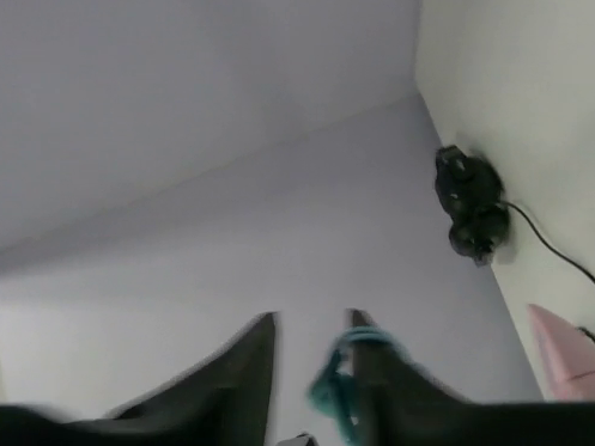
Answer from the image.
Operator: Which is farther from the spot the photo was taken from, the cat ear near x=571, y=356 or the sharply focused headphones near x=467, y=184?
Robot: the sharply focused headphones
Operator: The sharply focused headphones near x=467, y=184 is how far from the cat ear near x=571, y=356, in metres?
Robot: 0.403 m
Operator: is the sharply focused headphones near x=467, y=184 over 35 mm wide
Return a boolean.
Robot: true
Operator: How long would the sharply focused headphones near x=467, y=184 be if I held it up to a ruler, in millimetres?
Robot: 148 mm
